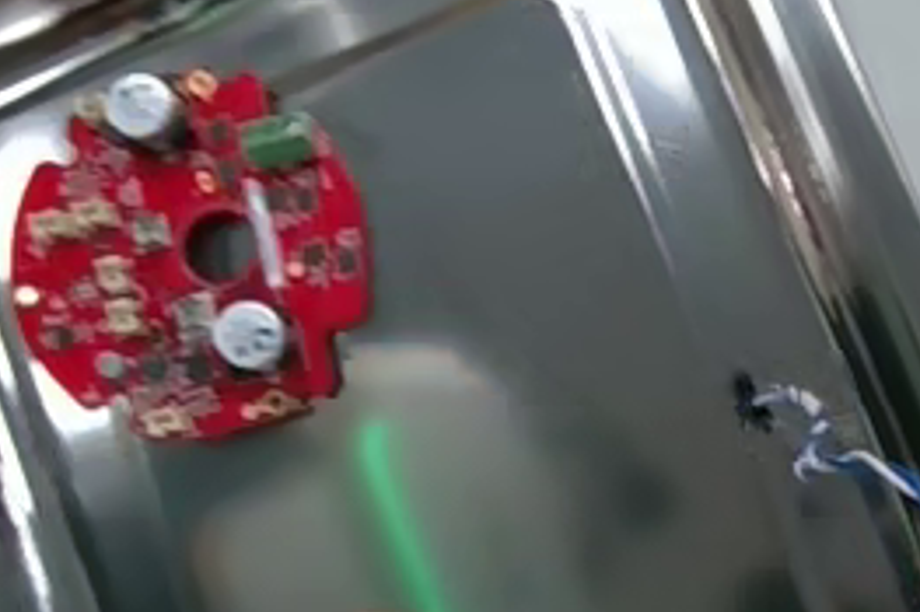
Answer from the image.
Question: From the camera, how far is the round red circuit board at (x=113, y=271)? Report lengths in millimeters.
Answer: 341mm

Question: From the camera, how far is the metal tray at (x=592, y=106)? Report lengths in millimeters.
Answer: 342mm

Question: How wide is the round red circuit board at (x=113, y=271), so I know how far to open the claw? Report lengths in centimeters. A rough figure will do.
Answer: 9cm

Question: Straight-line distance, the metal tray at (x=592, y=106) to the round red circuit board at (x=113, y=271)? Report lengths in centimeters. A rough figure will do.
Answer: 13cm

